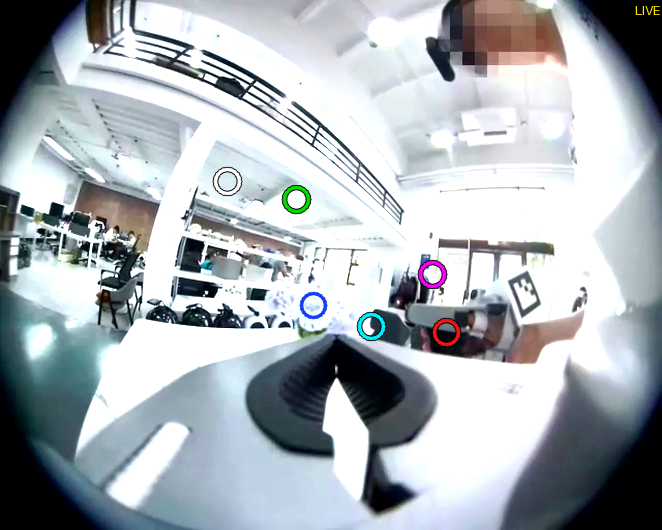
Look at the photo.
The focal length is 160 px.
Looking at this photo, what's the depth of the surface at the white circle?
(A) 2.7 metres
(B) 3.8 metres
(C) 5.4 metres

A

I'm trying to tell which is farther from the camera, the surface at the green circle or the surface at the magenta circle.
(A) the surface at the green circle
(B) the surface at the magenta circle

B

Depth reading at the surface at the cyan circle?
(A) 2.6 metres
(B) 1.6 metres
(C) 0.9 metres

B

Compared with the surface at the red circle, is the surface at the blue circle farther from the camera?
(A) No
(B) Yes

A

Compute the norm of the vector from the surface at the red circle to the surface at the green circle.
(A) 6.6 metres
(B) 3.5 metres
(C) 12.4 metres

B

